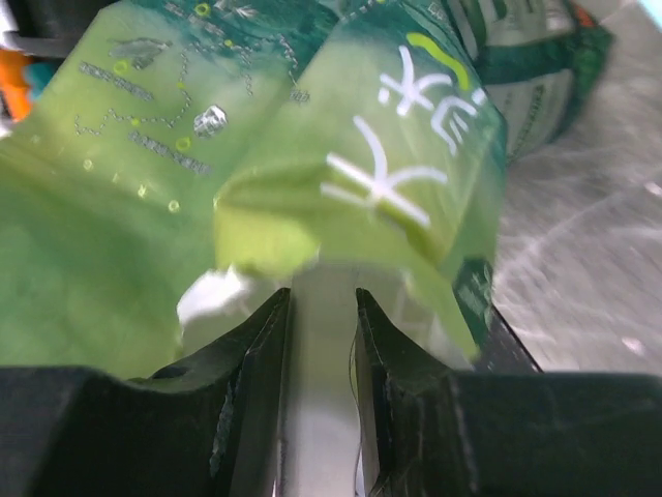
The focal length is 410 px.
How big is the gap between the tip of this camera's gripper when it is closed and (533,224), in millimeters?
177

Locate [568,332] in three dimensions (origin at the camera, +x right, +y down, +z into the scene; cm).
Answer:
(16.2, 6.1, 28.4)

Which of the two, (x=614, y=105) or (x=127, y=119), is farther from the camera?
(x=614, y=105)

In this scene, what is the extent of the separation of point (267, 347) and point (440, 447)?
6.2 centimetres

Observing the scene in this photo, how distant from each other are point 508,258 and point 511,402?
277mm

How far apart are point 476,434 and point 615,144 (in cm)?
23.6

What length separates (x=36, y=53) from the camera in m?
0.282

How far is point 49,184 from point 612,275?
11.23 inches

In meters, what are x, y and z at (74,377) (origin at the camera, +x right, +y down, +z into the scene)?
(-0.022, 0.011, 0.034)

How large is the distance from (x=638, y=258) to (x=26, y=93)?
71.3 cm

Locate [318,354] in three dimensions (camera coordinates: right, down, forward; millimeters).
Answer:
(-6, 31, 117)

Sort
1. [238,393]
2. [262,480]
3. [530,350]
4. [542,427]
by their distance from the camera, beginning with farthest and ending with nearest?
[530,350]
[262,480]
[238,393]
[542,427]

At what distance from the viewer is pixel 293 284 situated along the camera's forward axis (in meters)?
0.127

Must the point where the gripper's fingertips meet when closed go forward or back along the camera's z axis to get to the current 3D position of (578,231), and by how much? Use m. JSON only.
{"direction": "forward", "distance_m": 0.097}

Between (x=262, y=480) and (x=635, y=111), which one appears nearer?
(x=262, y=480)

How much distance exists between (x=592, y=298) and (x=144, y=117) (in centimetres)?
27.3

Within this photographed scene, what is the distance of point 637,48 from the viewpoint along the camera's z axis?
18.8 cm

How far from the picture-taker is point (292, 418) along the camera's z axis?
10.8 cm

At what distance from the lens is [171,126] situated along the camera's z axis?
133mm

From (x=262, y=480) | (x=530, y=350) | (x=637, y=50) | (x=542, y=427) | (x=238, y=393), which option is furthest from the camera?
(x=530, y=350)

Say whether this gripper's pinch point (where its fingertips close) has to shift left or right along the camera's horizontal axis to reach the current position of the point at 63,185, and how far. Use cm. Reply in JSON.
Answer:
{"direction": "left", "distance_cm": 7.9}

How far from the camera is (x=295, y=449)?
0.343 feet

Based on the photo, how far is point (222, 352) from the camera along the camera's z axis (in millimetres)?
87

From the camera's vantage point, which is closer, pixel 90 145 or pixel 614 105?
pixel 90 145

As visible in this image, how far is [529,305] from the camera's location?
295 mm

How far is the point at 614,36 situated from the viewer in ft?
0.625

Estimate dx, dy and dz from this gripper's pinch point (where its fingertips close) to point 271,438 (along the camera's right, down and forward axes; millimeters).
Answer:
(-11, 28, -52)
